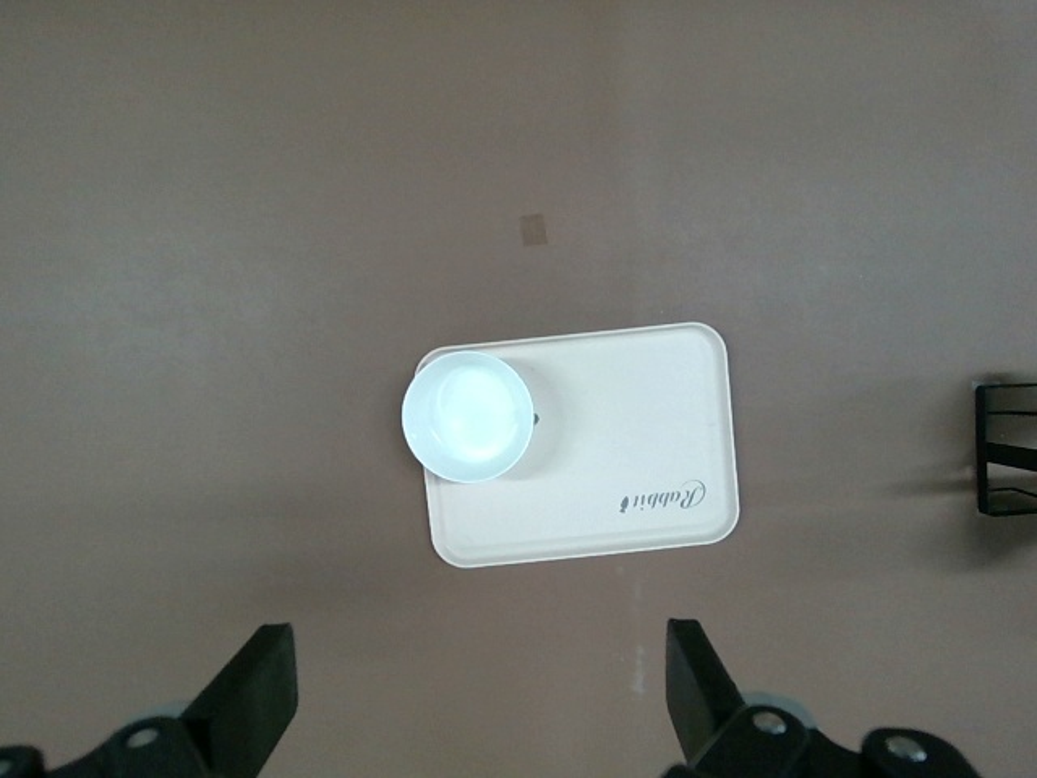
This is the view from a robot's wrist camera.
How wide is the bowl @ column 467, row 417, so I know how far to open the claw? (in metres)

0.120

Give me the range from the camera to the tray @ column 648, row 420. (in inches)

24.5

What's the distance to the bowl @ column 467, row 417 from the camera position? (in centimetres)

60.7

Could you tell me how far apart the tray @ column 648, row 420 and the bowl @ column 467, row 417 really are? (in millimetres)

179

